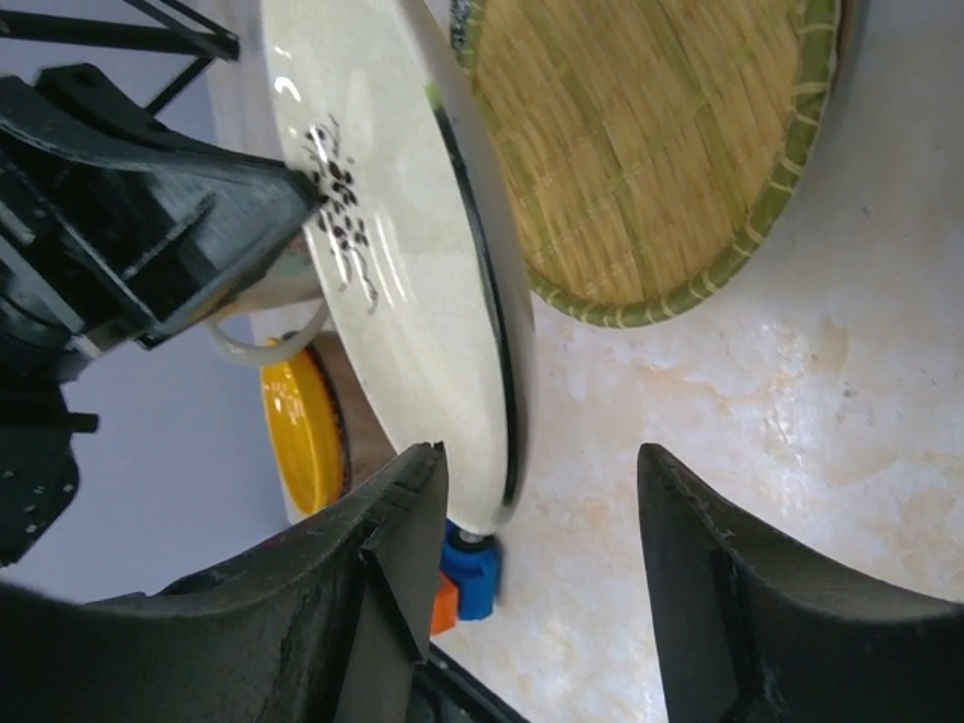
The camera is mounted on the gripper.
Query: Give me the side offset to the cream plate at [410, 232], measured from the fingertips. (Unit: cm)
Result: Roughly 3.8 centimeters to the left.
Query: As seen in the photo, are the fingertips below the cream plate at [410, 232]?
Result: Yes.
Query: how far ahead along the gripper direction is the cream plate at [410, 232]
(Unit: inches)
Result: Around 2.8 inches to go.
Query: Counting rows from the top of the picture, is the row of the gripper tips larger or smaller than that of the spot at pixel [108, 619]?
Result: The row number is smaller for the gripper tips.
